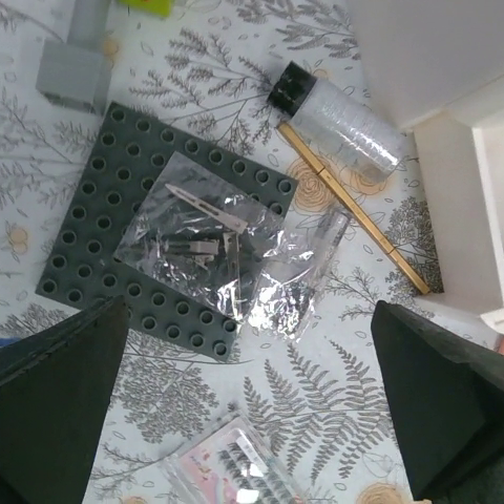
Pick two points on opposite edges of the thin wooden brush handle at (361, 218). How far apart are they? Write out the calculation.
Physical span: about 15.3 cm
Edge pixels: (281, 124), (426, 293)
Span in the image = sqrt((426 - 281)^2 + (293 - 124)^2) = 223 px
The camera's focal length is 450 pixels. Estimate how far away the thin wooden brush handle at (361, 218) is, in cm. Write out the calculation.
Depth = focal length * physical span / span in the image = 450 * 15.3 / 223 = 30.9 cm
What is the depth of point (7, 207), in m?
0.277
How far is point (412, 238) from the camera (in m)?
0.318
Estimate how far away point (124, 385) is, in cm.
29.2
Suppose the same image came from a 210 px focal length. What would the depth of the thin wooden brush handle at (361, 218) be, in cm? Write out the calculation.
Depth = focal length * physical span / span in the image = 210 * 15.3 / 223 = 14.4 cm
